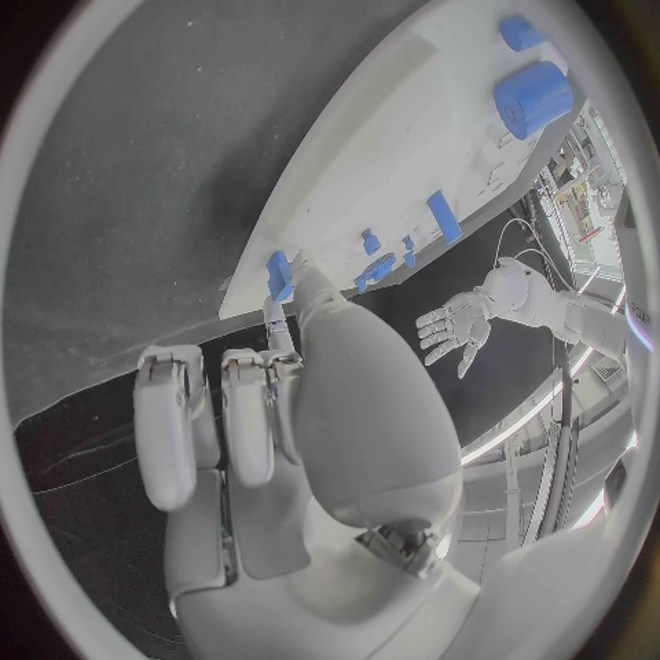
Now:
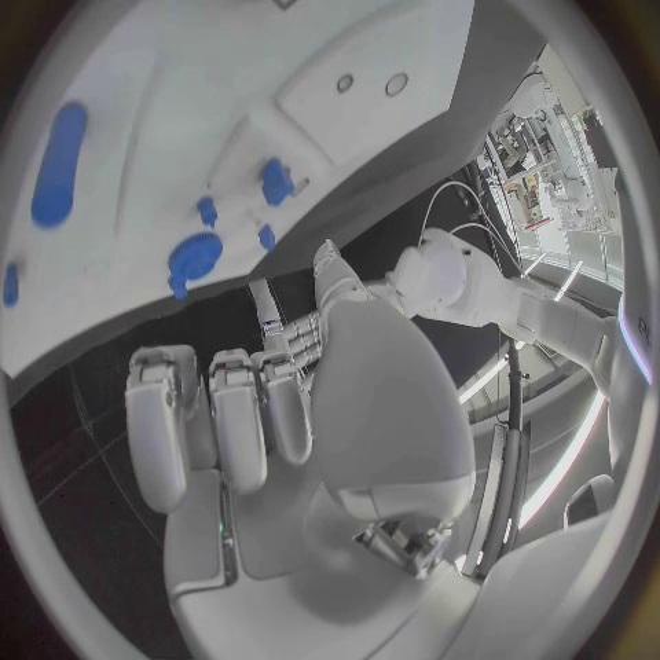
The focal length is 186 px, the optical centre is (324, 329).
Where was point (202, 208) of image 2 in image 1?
[407, 241]
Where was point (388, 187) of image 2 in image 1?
[470, 225]
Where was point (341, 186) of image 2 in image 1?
hidden
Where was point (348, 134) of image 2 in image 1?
[469, 208]
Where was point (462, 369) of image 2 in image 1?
[521, 385]
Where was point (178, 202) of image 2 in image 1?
[402, 236]
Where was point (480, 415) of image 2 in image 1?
[535, 444]
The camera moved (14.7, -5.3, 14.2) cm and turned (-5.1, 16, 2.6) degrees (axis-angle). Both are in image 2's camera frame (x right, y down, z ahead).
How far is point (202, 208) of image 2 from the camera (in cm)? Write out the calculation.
In image 1: (407, 241)
Lens distortion: too large to triangulate
Depth by eye ≈ 12.2 cm
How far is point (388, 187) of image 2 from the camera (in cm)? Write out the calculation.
In image 1: (470, 225)
Lens distortion: too large to triangulate
Depth by eye ≈ 33.8 cm
